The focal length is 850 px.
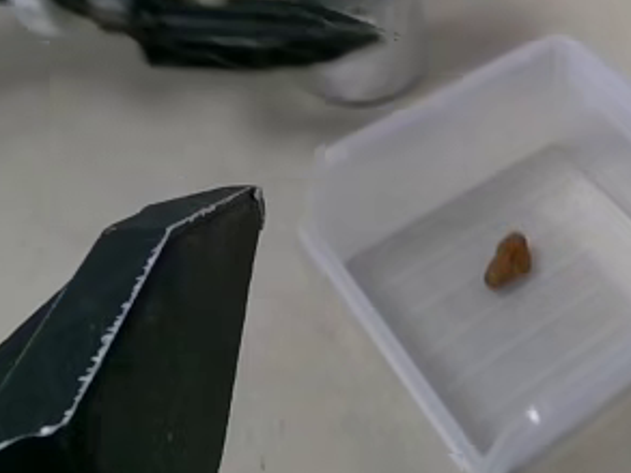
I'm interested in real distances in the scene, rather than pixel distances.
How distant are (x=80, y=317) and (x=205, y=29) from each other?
0.219m

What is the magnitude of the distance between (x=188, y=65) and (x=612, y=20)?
0.162 meters

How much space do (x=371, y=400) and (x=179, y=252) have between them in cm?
17.0

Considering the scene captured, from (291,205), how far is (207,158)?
37mm

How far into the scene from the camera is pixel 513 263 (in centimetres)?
25.7

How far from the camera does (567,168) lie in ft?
0.916

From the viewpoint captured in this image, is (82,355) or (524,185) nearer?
(82,355)

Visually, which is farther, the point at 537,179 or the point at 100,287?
the point at 537,179

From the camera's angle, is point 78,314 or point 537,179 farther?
point 537,179

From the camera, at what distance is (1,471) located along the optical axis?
0.063 m

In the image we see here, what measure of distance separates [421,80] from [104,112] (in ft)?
0.379

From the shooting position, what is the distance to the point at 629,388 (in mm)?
232

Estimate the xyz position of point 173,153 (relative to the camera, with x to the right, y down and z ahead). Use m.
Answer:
(-0.048, -0.029, 0.305)

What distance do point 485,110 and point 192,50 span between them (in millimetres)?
100

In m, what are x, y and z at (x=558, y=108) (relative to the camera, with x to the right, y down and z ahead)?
(0.085, -0.044, 0.288)

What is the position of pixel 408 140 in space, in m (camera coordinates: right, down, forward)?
(0.031, -0.032, 0.285)

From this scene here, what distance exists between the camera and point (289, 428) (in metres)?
0.241

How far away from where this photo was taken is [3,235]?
0.967 feet

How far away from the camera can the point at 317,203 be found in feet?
0.922

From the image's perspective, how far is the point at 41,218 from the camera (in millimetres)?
297

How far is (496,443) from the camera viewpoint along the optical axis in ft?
0.737
